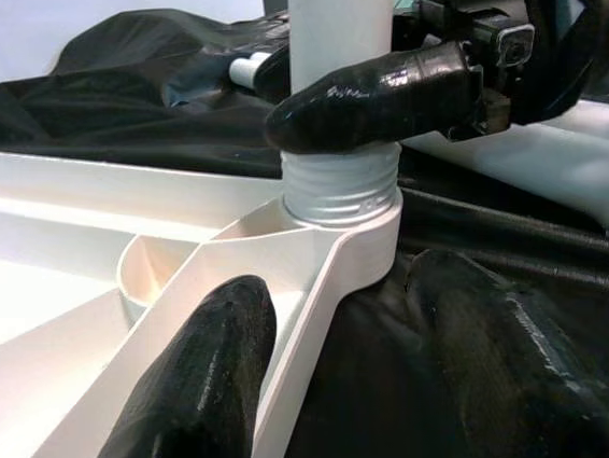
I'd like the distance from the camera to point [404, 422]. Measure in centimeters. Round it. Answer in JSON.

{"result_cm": 14}

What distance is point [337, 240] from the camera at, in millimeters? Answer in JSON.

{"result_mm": 170}

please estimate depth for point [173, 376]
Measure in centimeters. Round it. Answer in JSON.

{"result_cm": 6}

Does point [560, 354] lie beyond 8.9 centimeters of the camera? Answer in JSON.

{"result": false}

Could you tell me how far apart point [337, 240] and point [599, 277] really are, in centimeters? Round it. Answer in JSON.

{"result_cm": 12}

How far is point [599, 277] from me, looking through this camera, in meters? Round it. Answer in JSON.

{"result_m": 0.19}

